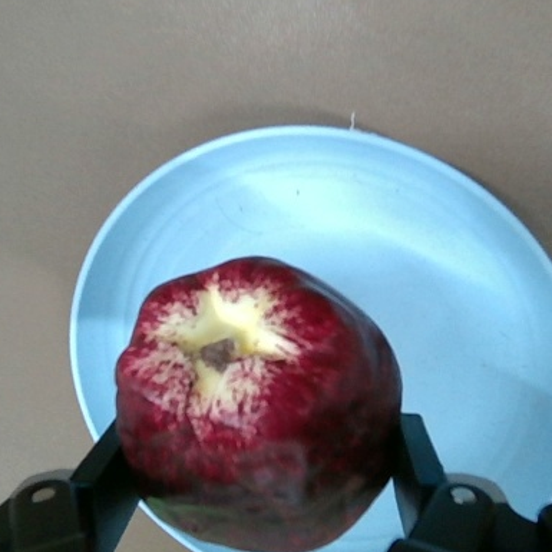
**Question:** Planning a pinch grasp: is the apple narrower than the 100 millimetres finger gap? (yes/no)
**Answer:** yes

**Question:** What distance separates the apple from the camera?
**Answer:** about 108 millimetres

